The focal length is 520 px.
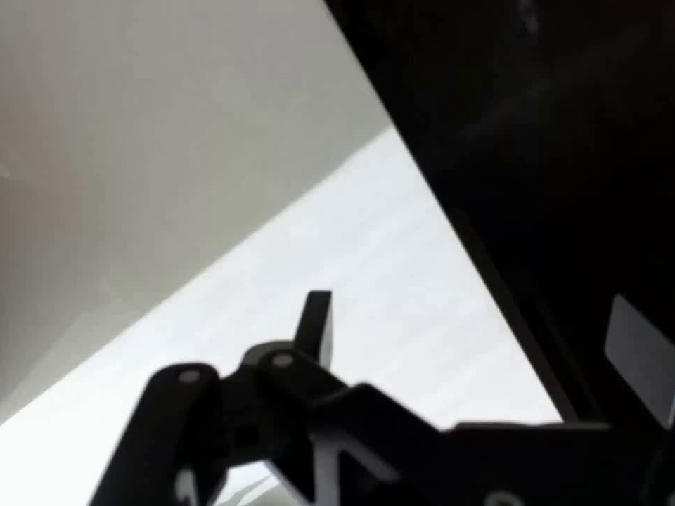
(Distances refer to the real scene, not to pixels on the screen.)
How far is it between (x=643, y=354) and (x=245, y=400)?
0.10 m

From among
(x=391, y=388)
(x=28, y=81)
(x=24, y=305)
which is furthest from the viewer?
(x=391, y=388)

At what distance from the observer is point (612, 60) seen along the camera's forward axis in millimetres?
1113

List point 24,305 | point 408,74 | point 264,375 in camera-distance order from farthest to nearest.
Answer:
point 408,74, point 24,305, point 264,375

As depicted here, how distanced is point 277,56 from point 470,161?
0.98m

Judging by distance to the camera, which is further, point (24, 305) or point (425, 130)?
point (425, 130)

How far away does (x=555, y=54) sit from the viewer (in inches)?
43.36

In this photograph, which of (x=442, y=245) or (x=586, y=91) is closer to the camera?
(x=442, y=245)

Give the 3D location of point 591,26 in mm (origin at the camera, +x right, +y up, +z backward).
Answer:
(552, 493, -1088)

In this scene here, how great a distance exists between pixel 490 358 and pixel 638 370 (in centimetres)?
20.0

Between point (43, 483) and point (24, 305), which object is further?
point (43, 483)

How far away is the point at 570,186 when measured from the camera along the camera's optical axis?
3.935 feet

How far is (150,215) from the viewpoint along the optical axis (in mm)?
280

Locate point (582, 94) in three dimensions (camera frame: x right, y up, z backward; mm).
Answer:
(554, 359, -1132)

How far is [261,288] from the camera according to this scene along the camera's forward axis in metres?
0.30

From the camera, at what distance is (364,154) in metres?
0.28

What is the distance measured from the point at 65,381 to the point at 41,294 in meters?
0.06

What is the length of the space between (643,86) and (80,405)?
126.8 centimetres

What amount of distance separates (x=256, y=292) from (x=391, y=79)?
90.4cm

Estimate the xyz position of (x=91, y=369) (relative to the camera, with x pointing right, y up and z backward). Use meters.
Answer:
(-0.142, -0.068, -0.309)

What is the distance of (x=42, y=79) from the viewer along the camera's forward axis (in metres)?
0.25

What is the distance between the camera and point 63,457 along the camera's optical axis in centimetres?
32.9

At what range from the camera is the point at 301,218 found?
0.941 ft
